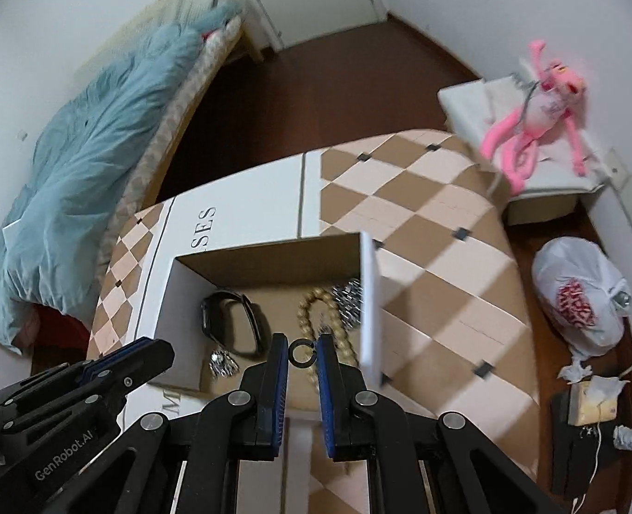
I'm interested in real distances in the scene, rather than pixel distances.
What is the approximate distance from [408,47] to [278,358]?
185.0 centimetres

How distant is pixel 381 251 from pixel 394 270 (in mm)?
23

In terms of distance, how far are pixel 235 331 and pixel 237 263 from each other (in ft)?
0.230

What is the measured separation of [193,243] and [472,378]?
34.6 cm

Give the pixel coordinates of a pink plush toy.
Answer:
(536, 107)

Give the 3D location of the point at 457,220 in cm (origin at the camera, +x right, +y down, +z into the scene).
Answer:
(13.3, -3.5, 24.5)

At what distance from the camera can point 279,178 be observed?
1.154 feet

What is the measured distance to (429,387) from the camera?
0.190 m

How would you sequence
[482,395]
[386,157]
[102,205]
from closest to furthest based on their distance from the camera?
[482,395] < [386,157] < [102,205]

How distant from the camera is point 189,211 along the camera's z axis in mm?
387

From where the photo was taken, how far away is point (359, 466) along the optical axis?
0.574 feet

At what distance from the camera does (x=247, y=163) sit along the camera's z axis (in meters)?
1.157

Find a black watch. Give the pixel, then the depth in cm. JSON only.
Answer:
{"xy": [231, 321], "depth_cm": 27.2}

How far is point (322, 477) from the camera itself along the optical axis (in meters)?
0.178

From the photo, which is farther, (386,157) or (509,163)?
(509,163)

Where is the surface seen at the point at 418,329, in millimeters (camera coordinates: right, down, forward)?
(83, 57, 214)

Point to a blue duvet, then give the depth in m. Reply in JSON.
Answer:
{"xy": [85, 163], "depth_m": 0.437}

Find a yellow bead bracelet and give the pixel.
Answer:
(320, 321)

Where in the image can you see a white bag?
[582,302]

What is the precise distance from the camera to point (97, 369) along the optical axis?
0.356ft

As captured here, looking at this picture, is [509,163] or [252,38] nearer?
[509,163]

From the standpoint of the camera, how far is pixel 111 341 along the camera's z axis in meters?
0.323

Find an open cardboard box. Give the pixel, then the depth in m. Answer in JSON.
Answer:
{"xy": [369, 307], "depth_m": 0.163}
